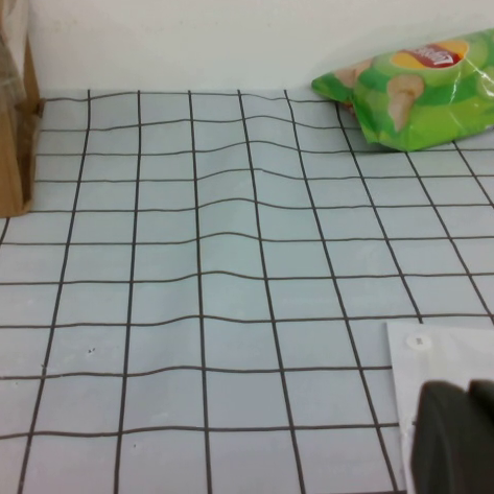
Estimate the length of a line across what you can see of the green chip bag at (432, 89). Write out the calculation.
Physical size ≈ 8.9 cm
Opposite edges: (422, 47), (445, 141)
Size in the image = √((445 − 422)² + (141 − 47)²) = 97 px
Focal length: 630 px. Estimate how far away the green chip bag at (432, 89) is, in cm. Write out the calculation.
Depth = focal length × physical size / size in the image = 630 × 8.9 / 97 = 57.8 cm
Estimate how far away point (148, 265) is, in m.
0.478
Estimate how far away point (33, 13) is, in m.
0.595
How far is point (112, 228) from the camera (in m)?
0.509
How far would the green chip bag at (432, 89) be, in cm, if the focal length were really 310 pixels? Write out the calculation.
Depth = focal length × physical size / size in the image = 310 × 8.9 / 97 = 28.4 cm
